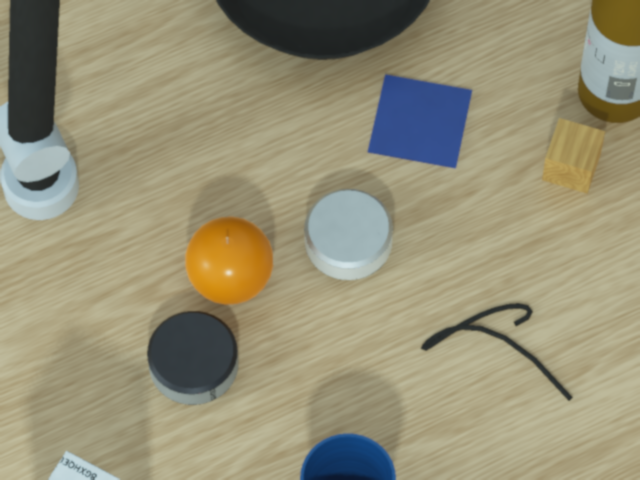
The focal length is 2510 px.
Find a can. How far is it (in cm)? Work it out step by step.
Location: (193, 357)
Edges: (193, 311), (193, 404)
Size in pixels = 404 - 311 = 93 px
True size ≈ 8.8 cm
Distance from the camera = focal length · true size / size in pixels = 2510 · 8.8 / 93 = 237.5 cm
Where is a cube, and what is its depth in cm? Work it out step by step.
Location: (573, 155)
Edges: (563, 186), (582, 125)
Size in pixels = √((582 - 563)² + (186 - 125)²) = 64 px
True size ≈ 6.3 cm
Distance from the camera = focal length · true size / size in pixels = 2510 · 6.3 / 64 = 247.1 cm
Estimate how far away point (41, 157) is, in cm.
234.5
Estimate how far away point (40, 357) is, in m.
2.382
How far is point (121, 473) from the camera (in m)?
2.330
